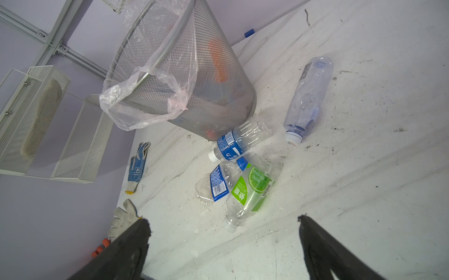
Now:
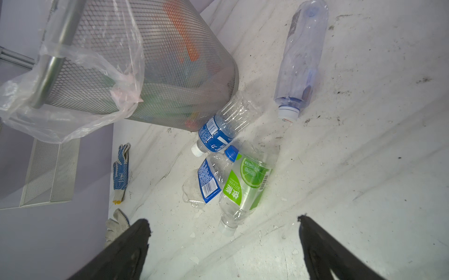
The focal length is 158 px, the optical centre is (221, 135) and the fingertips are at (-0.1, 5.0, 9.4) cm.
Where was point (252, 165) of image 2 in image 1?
[258, 174]
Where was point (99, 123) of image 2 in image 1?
[155, 120]
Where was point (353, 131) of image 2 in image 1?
[343, 161]
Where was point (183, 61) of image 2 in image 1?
[218, 85]
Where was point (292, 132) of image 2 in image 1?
[294, 154]
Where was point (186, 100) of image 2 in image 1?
[214, 114]
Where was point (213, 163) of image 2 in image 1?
[225, 169]
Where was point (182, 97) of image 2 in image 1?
[212, 111]
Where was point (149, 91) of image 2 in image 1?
[191, 103]
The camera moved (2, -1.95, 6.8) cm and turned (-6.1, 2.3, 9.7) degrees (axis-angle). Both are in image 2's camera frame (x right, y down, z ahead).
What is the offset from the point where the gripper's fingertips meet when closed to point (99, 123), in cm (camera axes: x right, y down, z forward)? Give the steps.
Match in image 1: (155, 120)
Lens distortion: small
Without the rotation = (155, 120) rotated by (6.1, -2.3, -9.7) degrees = (143, 115)
Disparity in x = 143 - 99 = 44 px
Pixels from centre = 143 - 221 = -78 px
Depth = (focal length * move right - pixels from centre * move ahead) / disparity = (158 * 2 - (-78) * 6.8) / 44 = (316 - (-530.4)) / 44 = 846.4 / 44 = 19.2 cm
Right of the camera ~ -15.0 cm
Down from the camera ~ -1.4 cm
From the fingertips = (right, down, depth) - fingertips = (-15.0, -1.4, 19.2) - (-0.1, 5.0, 9.4) = (-14.9, -6.4, 9.8) cm
If I closed now, would that point be between the fingertips? no
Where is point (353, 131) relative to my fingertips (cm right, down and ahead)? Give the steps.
Match in image 1: (343, 161)
Lens distortion: small
Without the rotation = (343, 161) rotated by (6.1, -2.3, -9.7) degrees = (334, 124)
Disparity in x = 334 - 353 = -19 px
Pixels from centre = 334 - 221 = 113 px
Depth = (focal length * move right - pixels from centre * move ahead) / disparity = (158 * 2 - 113 * 6.8) / (-19) = (316 - 768.4) / (-19) = -452.4 / (-19) = 23.8 cm
Right of the camera ~ 20.0 cm
Down from the camera ~ -0.5 cm
From the fingertips = (right, down, depth) - fingertips = (20.0, -0.5, 23.8) - (-0.1, 5.0, 9.4) = (20.1, -5.5, 14.4) cm
If I closed now, would that point be between the fingertips? no
